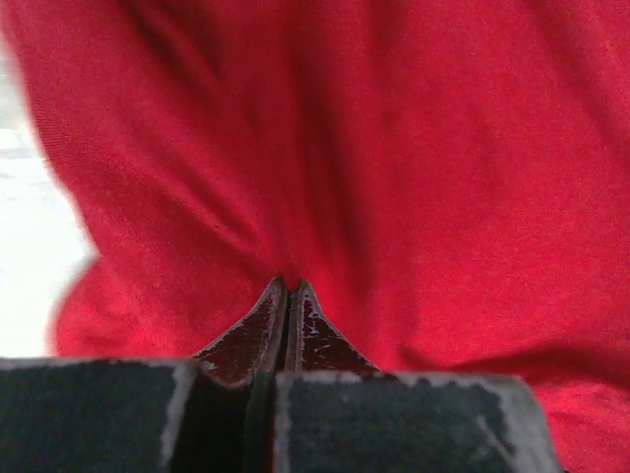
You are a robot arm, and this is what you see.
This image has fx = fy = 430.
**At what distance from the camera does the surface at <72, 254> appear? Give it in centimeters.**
17.9 cm.

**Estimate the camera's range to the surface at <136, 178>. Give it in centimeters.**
16.1 cm.

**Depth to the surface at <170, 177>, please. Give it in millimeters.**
160 mm.

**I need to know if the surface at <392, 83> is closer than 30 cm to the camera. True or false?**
True.

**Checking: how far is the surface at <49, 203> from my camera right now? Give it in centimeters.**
16.9 cm.

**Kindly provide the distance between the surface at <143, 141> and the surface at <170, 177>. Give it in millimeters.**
16 mm.

